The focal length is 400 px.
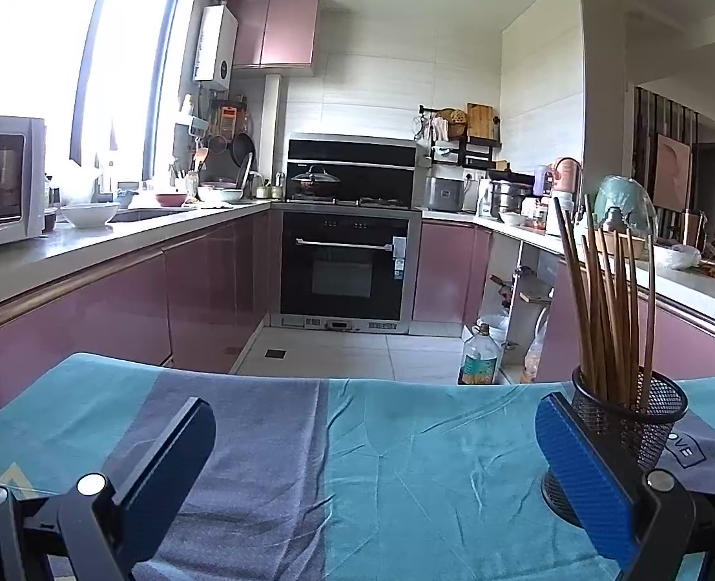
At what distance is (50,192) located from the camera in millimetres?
1048

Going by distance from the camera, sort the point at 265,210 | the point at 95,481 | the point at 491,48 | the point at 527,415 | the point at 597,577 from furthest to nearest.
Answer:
the point at 491,48 > the point at 265,210 > the point at 527,415 > the point at 597,577 > the point at 95,481

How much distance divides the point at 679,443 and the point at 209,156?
280.5cm

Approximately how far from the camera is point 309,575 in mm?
179

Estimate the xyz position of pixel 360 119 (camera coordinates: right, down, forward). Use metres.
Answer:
(0.010, -1.250, 2.715)

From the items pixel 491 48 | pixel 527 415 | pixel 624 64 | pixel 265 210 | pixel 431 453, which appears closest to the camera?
pixel 431 453

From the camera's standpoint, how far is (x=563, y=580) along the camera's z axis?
16.5cm

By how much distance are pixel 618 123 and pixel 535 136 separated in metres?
0.626

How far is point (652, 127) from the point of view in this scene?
2704 mm

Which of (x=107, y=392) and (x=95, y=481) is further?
(x=107, y=392)

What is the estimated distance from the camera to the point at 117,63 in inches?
57.50

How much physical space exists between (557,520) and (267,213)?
230.0 cm

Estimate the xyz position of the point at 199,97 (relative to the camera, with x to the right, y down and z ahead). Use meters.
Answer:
(-1.020, -1.219, 2.177)

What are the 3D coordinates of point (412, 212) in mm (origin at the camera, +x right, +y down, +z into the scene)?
(327, -470, 2333)

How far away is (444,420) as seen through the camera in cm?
34.4

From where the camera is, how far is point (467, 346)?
1.834m

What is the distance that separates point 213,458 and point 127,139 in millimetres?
2115

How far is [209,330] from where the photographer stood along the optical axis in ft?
4.652

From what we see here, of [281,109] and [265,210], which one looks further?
[281,109]

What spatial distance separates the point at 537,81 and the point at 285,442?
249.8cm

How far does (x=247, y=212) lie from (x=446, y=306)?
1.362 meters

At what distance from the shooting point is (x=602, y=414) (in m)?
0.199

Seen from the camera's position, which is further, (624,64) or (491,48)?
(491,48)
